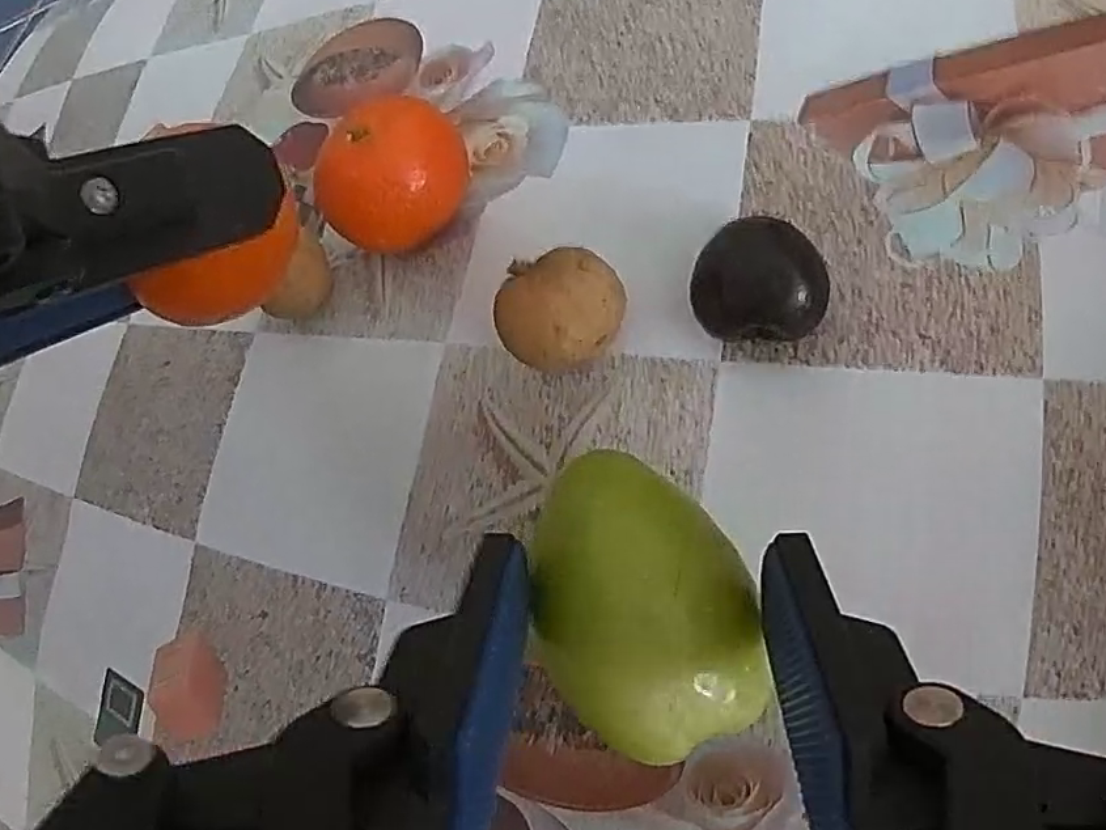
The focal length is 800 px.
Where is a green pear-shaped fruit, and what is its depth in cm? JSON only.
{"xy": [644, 600], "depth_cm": 10.5}
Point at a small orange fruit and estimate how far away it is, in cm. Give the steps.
Position in the image: (390, 169)
Edge pixels: (336, 230), (446, 119)
Span in pixels = √((446 - 336)² + (230 - 119)²) = 156 px
Physical span ≈ 3.7 cm
Depth = focal length · physical span / span in pixels = 800 · 3.7 / 156 = 19.0 cm
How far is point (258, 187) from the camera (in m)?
0.11
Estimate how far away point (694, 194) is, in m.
0.18
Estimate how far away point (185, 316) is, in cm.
12.5
